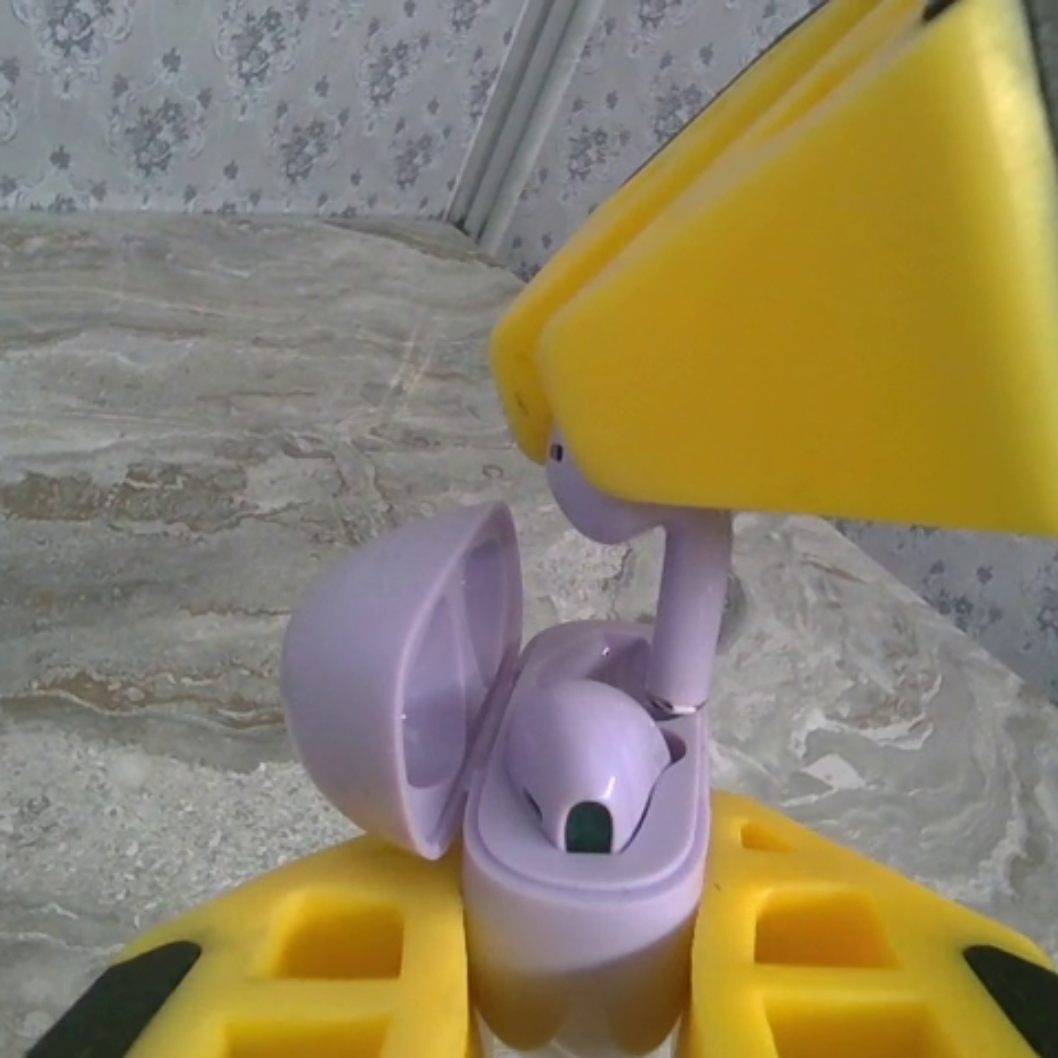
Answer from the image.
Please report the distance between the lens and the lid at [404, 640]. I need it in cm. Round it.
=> Roughly 7 centimetres
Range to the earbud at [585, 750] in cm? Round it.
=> Roughly 7 centimetres
